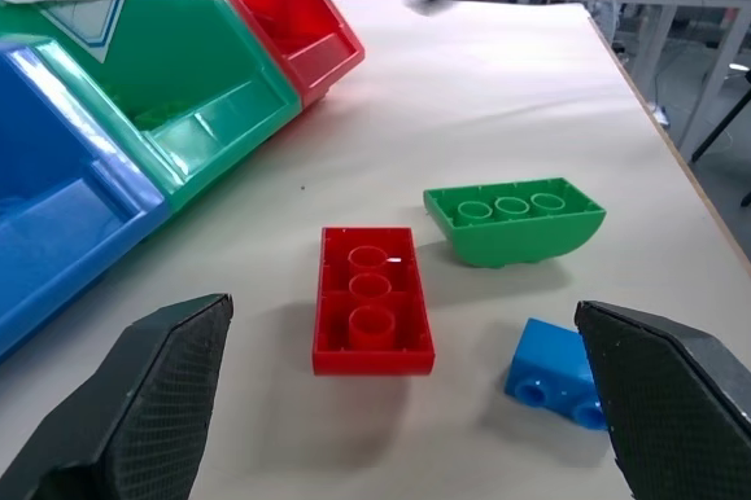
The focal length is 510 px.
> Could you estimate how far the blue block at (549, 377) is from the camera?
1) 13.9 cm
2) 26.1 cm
1)
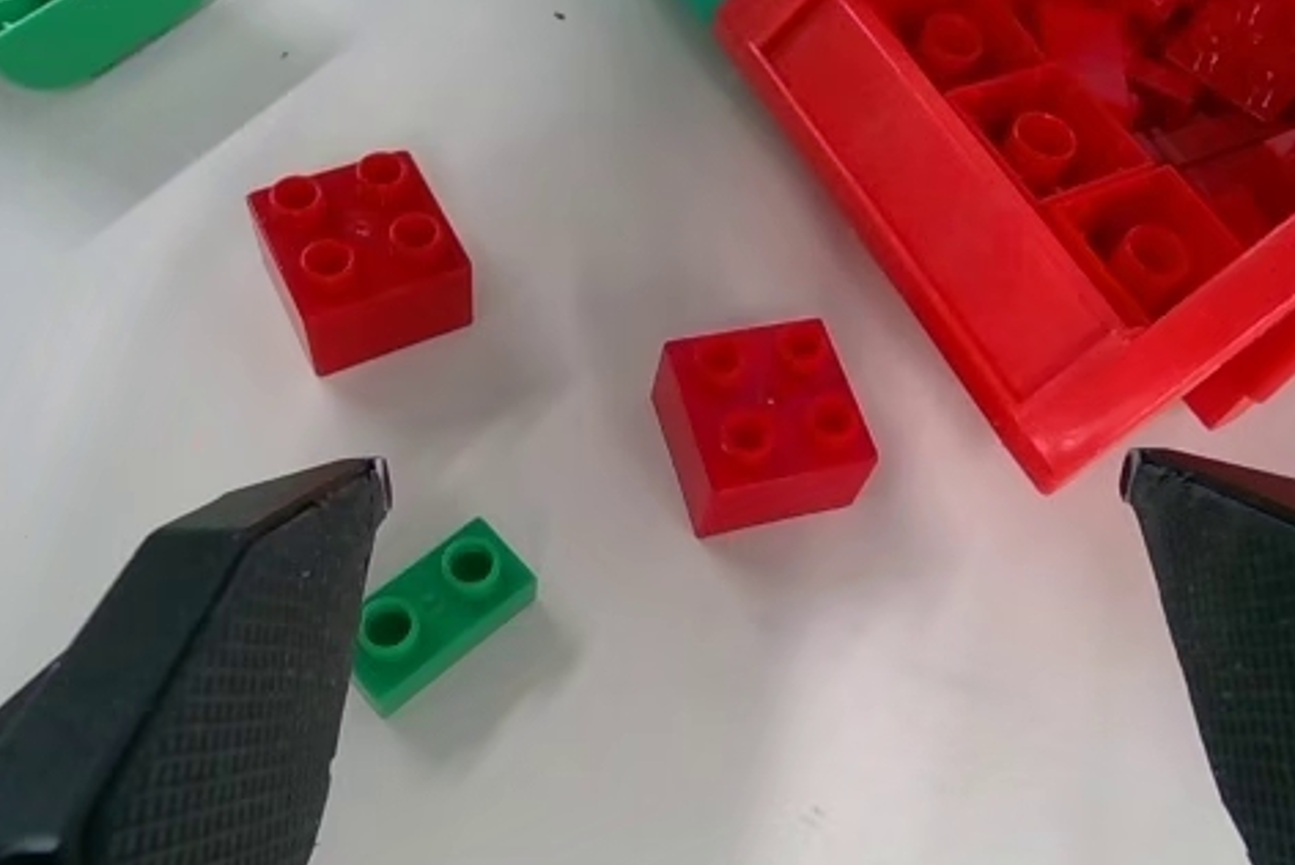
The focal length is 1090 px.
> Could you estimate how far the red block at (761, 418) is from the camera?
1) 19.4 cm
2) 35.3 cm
1)
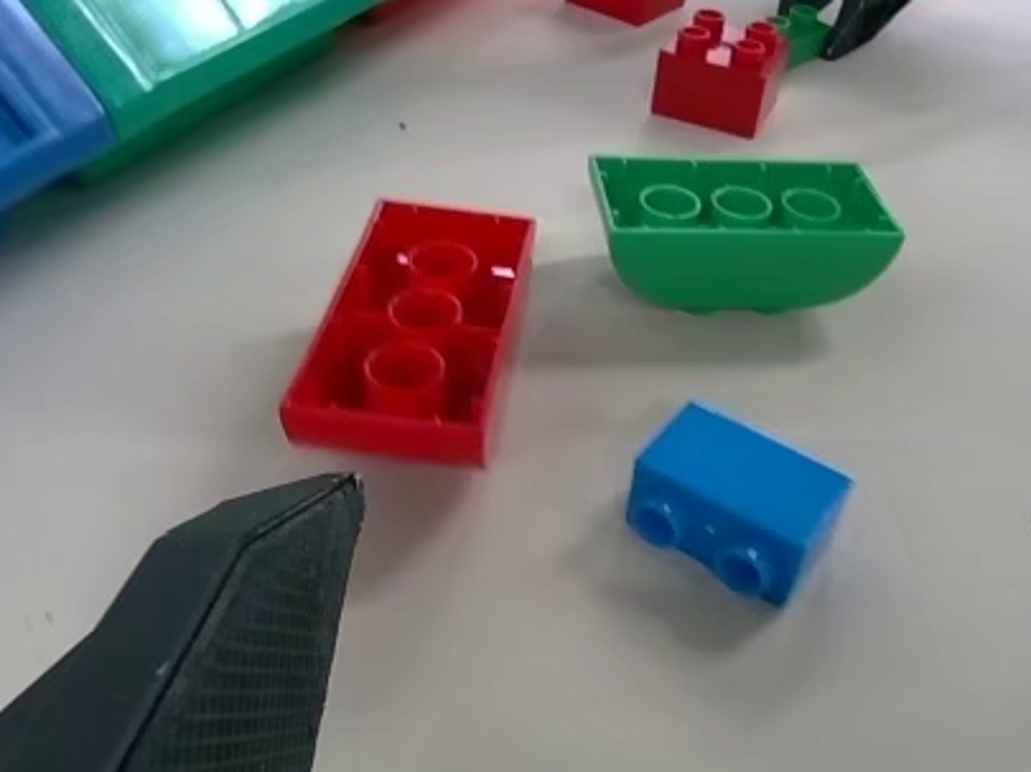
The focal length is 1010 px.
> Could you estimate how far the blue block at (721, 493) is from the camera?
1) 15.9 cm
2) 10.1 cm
1)
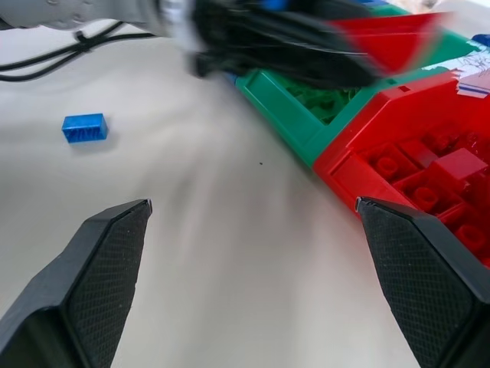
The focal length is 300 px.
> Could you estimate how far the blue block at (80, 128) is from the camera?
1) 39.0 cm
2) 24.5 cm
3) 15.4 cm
2)
